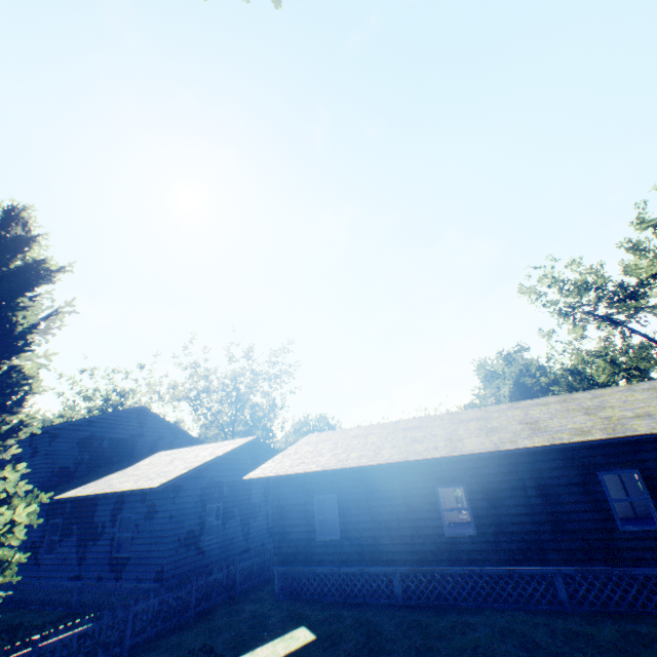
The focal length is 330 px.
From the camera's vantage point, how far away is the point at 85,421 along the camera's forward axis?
20719 mm

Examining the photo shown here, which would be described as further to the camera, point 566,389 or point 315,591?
point 566,389

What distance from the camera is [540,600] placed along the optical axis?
10.6 m

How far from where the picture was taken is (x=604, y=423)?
34.9 ft

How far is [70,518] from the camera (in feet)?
52.0

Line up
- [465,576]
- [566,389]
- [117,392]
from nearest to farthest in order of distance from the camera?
[465,576]
[566,389]
[117,392]

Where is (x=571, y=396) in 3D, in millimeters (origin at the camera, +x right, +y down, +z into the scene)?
(10976, 3086, 14852)

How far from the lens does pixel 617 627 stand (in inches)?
332

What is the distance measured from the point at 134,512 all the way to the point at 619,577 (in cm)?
1904

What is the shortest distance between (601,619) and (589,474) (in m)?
3.69

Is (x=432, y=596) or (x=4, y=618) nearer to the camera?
(x=432, y=596)

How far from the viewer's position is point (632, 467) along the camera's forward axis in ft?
32.9

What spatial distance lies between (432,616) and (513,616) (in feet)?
7.60

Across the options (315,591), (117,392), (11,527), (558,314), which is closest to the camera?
(11,527)

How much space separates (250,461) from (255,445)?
99 cm

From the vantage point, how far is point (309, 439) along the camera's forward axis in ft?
61.2

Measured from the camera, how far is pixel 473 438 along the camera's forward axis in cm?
1213

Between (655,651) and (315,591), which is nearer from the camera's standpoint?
(655,651)

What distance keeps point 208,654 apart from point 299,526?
5.10 meters

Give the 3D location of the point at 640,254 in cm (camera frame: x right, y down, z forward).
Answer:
(2364, -565, 2492)

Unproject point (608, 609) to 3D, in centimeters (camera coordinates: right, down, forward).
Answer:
(790, 793, 927)

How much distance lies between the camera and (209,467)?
1603cm

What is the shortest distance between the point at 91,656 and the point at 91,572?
668 centimetres
